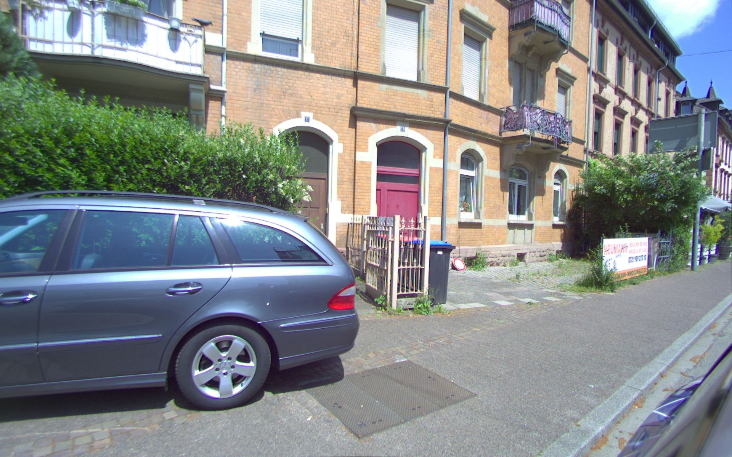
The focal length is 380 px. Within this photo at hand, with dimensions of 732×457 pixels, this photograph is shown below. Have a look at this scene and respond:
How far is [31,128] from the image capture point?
391cm

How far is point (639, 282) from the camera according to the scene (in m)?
9.51

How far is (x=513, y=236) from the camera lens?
12.8 metres

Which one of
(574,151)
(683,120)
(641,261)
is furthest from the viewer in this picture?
(574,151)

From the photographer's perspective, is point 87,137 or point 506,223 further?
point 506,223

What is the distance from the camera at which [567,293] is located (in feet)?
25.0

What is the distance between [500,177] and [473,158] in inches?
51.2

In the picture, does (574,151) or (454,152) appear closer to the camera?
(454,152)

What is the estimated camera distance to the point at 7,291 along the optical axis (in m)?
2.27

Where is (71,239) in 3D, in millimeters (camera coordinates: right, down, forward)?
(-1882, 95, 2455)

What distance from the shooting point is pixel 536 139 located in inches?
468

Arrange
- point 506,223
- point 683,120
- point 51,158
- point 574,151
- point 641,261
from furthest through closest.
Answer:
point 574,151, point 683,120, point 506,223, point 641,261, point 51,158

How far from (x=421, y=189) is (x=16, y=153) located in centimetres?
809

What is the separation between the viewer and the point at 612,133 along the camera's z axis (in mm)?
18138

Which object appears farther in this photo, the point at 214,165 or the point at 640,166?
the point at 640,166

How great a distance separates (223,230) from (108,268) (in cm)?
77

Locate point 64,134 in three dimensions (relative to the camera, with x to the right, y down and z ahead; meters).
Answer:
(-3.11, -0.91, 3.96)

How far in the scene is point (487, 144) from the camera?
11620mm

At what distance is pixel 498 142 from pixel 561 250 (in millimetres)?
5496

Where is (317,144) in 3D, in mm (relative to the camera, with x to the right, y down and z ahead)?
(-1081, -1875, 9242)

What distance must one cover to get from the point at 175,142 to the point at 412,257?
3615mm

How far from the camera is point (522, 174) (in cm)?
1404

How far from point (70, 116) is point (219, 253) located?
2721mm
